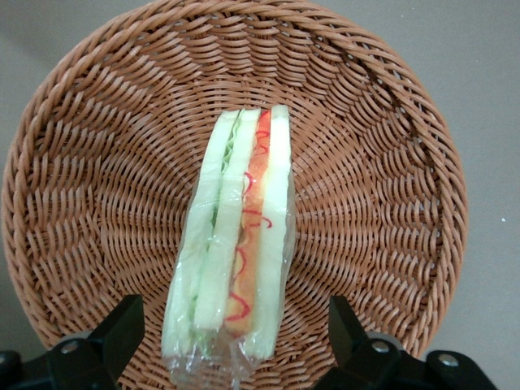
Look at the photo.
[INFO] the reddish-brown wicker basket located at (97, 162) forward separation from the gripper tips along the gripper's pointing direction: 0.082 metres
[INFO] vertical aim offset for the sandwich located at (235, 236), gripper frame: Up by 0.037 metres
[INFO] distance camera to the sandwich located at (235, 236): 0.148 metres
